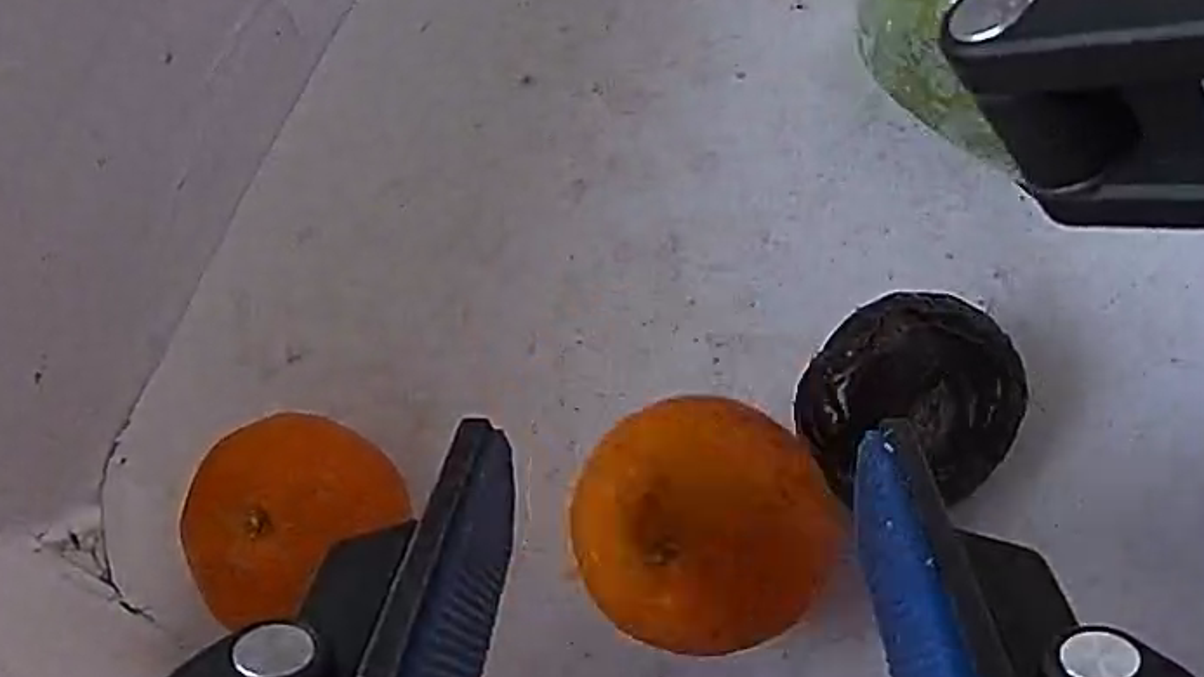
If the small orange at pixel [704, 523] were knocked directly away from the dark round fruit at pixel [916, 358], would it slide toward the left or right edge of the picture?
left
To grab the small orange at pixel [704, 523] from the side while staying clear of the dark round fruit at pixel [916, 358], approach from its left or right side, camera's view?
left
